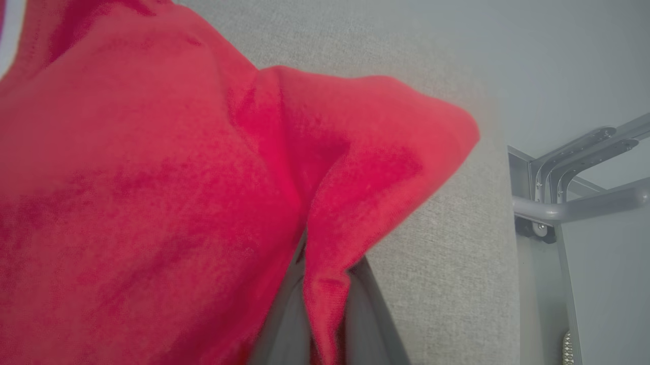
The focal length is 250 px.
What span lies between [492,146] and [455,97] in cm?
4.9

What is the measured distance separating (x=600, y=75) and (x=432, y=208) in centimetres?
47.5

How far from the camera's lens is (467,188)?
6.63 inches

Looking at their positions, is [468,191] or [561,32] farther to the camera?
[561,32]

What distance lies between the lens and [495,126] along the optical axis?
20.3 centimetres

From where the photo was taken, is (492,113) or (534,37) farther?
(534,37)

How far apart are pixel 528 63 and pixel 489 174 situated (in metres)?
0.368

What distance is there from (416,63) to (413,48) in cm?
1.9

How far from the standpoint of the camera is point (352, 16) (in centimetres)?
20.4

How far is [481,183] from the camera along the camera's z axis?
0.571 ft

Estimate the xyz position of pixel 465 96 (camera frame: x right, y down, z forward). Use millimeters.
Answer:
(116, -89, 205)

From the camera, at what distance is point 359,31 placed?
198 millimetres

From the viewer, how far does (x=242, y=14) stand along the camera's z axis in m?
0.170

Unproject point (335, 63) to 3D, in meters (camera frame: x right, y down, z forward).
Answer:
(0.007, -0.100, 0.177)

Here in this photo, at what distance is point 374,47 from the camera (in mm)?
196

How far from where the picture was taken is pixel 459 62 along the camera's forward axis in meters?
0.220

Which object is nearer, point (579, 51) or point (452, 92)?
point (452, 92)
